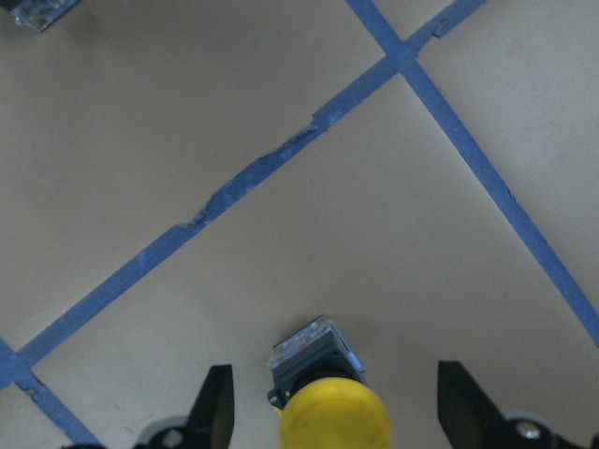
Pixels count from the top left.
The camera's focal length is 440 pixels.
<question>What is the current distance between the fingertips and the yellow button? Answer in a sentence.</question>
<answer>I'd put it at 0.017 m.</answer>
